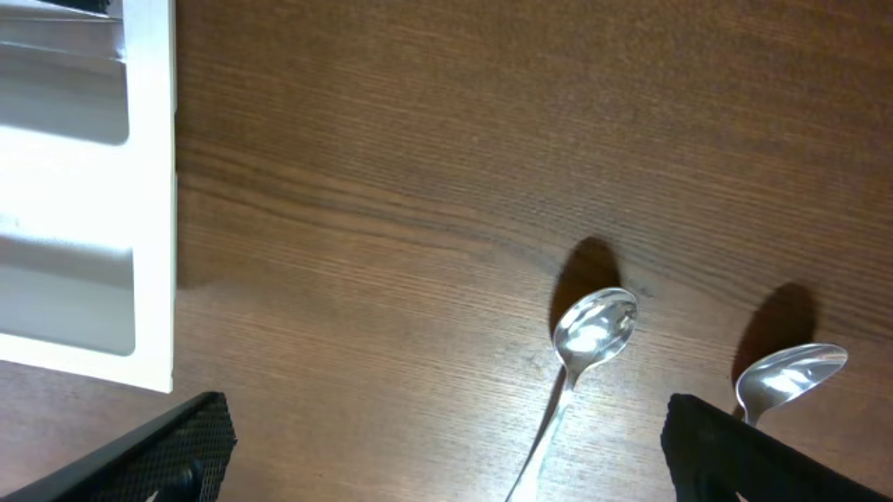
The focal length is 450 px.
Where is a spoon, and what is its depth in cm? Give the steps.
Position in the image: (791, 370)
Opposite edges: (740, 403), (831, 344)
Size in the image = √((831 − 740)² + (403 − 344)²) = 108 px
True size ≈ 6.1 cm
Distance = focal length × true size / size in the image = 450 × 6.1 / 108 = 25.4 cm
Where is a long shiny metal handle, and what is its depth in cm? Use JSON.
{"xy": [544, 444], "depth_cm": 28.7}
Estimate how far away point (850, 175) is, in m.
0.223
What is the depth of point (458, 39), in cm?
21.0
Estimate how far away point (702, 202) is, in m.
0.231
